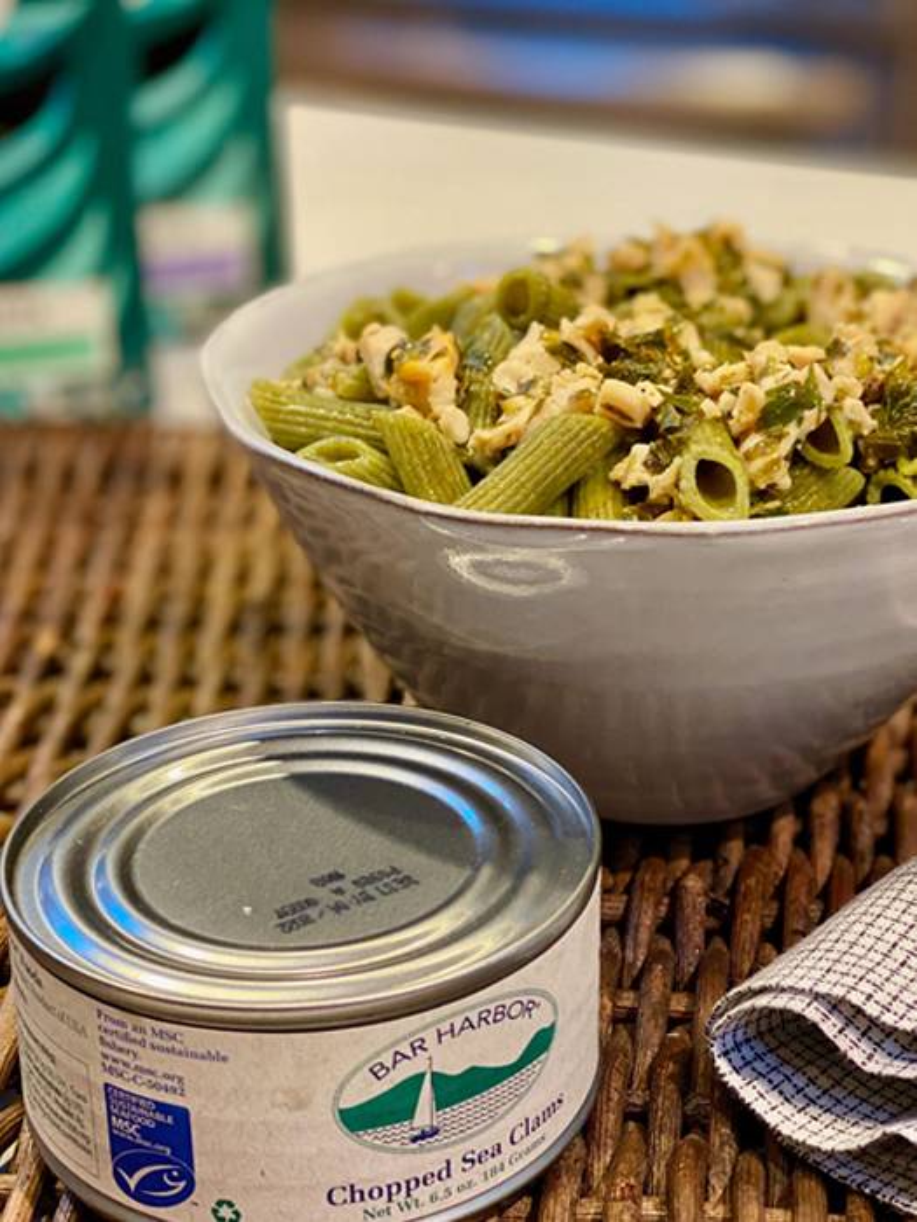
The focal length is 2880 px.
The green penne pasta seen at (544, 465) is at a depth of 58.4 cm.
From where the picture was taken, point (889, 905) is about 55.8 cm away.
Point (330, 494) is at a depth of 59.0 cm.
Point (895, 672) sits 60.0 cm from the camera.
Measured from the camera, point (283, 912) is 50.2 cm away.
